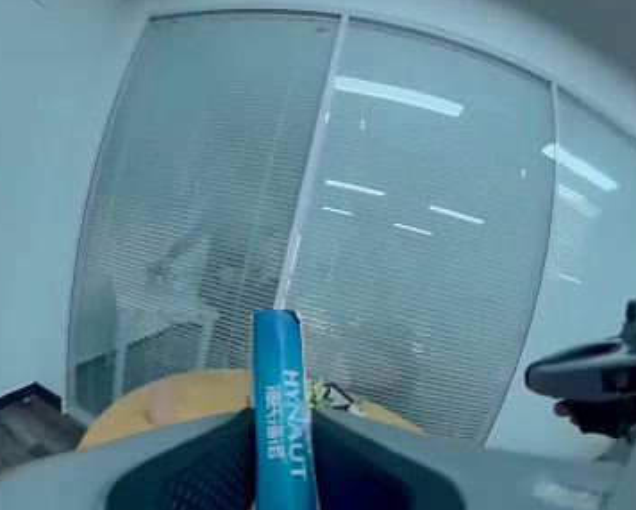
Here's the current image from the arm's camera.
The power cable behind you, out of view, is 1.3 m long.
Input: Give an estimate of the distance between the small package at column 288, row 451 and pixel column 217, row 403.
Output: 0.749 m
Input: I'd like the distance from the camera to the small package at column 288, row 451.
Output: 0.086 m
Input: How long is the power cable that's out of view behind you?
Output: The power cable is 1.3 m long.
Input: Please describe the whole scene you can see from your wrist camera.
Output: My gripper is holding an upright package with HYNAUT printed on it, in front of a round table with a small plant on it. Behind the table is a glass partition with horizontal blinds, reflecting several ceiling lights. Another dark and grey device is visible at the right edge, and part of the floor shows at the lower left.
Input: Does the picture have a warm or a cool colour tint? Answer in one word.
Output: Cool
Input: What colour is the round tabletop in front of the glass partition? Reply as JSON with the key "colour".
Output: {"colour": "yellow"}
